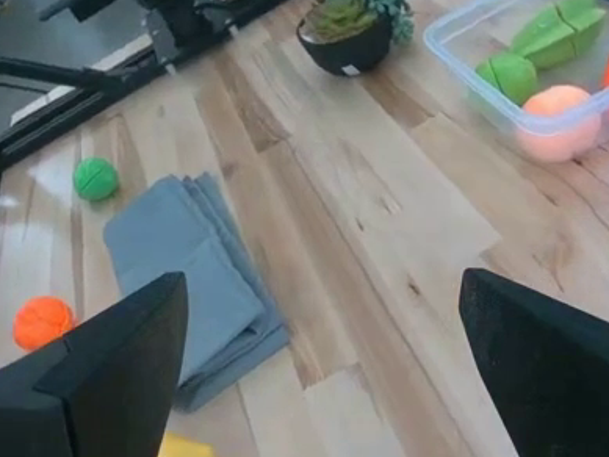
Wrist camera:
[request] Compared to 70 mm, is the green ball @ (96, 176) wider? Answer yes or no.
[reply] no
